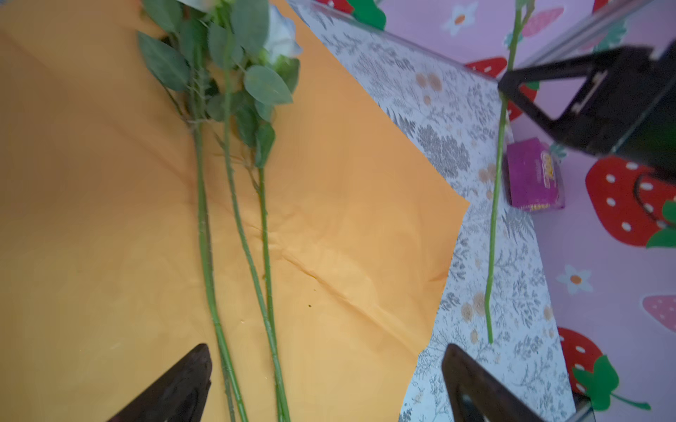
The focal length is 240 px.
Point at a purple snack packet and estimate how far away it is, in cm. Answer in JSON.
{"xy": [536, 188], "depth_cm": 46.6}
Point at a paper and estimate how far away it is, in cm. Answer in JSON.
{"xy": [104, 312], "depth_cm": 20.2}
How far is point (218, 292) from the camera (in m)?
0.242
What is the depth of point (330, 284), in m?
0.296
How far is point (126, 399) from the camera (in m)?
0.198
